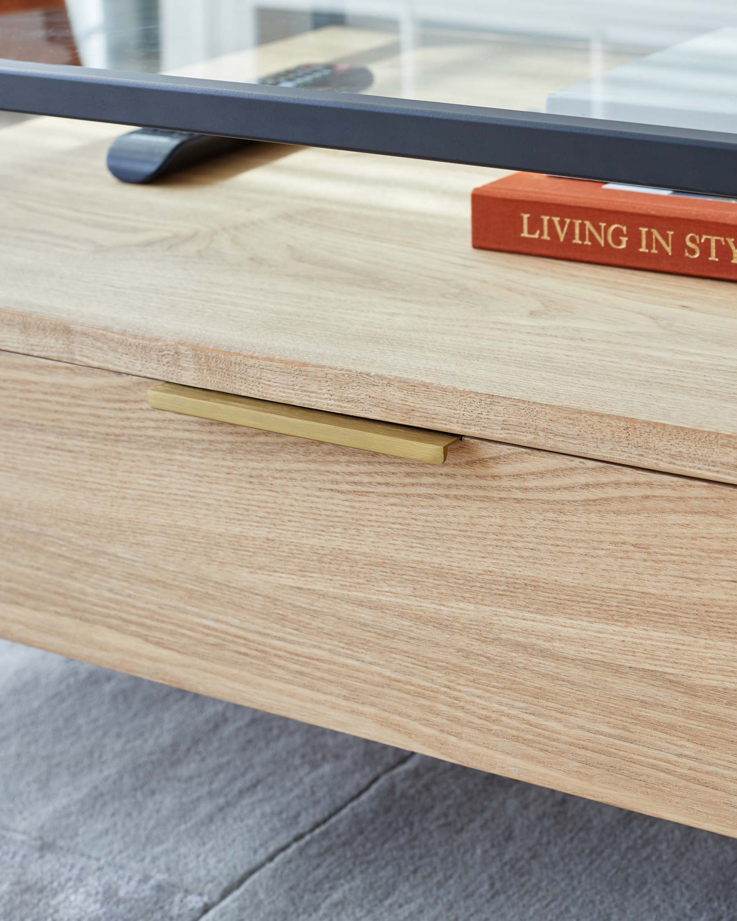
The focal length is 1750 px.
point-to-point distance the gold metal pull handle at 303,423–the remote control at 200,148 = 0.30 m
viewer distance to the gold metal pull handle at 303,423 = 0.77 m
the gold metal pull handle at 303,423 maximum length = 0.13 m
